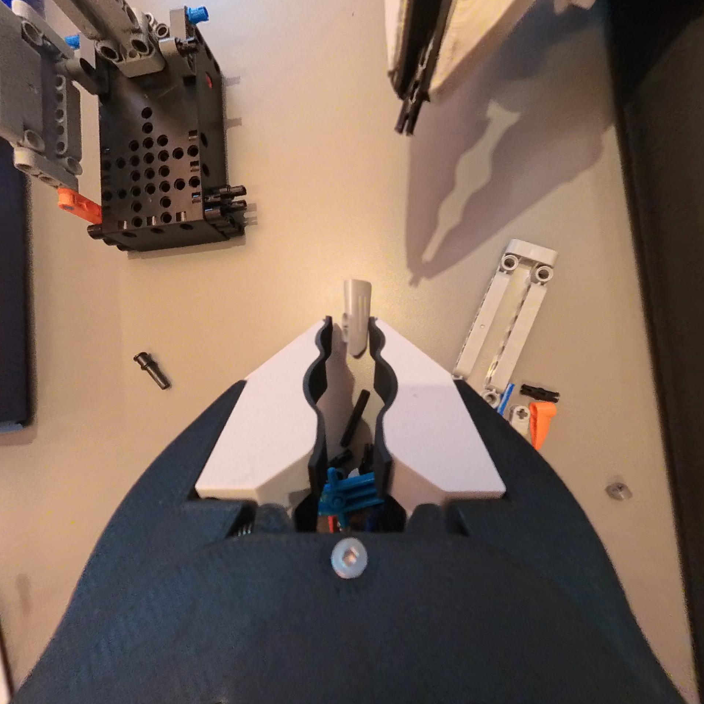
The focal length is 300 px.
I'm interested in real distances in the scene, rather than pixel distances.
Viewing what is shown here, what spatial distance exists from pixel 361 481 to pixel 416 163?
0.542 ft

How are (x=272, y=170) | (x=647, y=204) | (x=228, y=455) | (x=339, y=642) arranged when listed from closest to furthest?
(x=339, y=642) < (x=228, y=455) < (x=647, y=204) < (x=272, y=170)

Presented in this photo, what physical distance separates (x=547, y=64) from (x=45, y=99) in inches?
9.64

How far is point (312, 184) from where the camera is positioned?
16.6cm

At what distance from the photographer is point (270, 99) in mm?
171

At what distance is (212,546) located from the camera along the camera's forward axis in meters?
0.051

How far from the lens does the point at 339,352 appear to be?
0.159 m

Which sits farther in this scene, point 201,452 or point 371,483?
point 371,483

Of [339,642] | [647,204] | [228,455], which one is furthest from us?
[647,204]

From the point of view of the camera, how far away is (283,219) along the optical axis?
6.55 inches

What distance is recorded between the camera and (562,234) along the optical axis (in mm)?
148

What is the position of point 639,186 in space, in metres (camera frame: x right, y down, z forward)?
(0.133, -0.077, 0.138)

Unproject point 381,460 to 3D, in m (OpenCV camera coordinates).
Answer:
(0.007, 0.026, 0.071)

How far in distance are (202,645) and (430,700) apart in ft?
0.100

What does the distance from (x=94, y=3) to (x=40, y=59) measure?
0.036 m

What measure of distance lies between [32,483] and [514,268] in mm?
294

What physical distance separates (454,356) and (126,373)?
185mm

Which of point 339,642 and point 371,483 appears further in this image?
point 371,483

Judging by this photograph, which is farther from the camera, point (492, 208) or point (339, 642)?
point (492, 208)

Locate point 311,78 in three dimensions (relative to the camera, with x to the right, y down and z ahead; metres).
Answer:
(-0.023, -0.156, 0.169)

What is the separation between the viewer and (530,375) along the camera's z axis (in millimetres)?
146

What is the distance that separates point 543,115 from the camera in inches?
5.99

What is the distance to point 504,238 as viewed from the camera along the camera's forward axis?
0.151 metres
